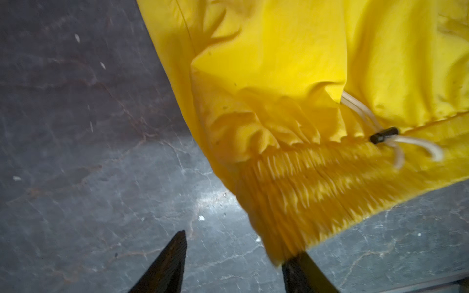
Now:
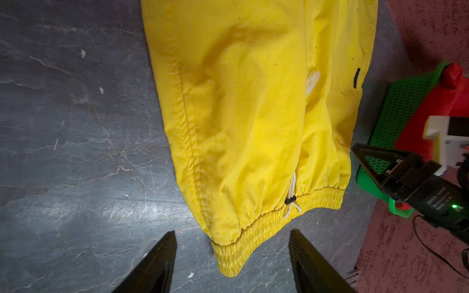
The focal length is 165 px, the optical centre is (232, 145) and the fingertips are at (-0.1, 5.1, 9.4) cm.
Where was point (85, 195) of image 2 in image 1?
[128, 166]
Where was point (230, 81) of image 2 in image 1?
out of view
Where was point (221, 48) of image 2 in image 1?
out of view
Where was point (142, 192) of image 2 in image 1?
[174, 154]
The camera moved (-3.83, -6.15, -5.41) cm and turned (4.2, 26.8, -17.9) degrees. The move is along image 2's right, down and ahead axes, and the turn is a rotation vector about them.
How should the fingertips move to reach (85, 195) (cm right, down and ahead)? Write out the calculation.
Same point in image 1: (128, 166)
Lens distortion: small
Without the rotation = (128, 166) rotated by (-4.2, -26.8, 17.9) degrees = (-49, 124)
Parallax in x = -49 - 85 = -134 px
Pixels from centre = -49 - 232 = -281 px
Depth = (focal length * move right - pixels from centre * move ahead) / parallax = (165 * (-3.83) - (-281) * (-5.41)) / (-134) = (-631.95 - 1520.21) / (-134) = -2152.16 / (-134) = 16.1 cm
Right of the camera ≈ -14.4 cm
Down from the camera ≈ 4.6 cm
Offset = (right, down, depth) - fingertips = (-14.4, 4.6, 16.1) - (-0.1, 5.1, 9.4) = (-14.3, -0.5, 6.7) cm
Between the fingers? no
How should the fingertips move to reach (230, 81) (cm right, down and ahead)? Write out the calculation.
Same point in image 1: out of view, so can't triangulate
Estimated depth ≈ 17.4 cm
Right of the camera ≈ -0.2 cm
Down from the camera ≈ -6.3 cm
Offset = (right, down, depth) - fingertips = (-0.2, -6.3, 17.4) - (-0.1, 5.1, 9.4) = (-0.1, -11.4, 8.0) cm
Between the fingers? no
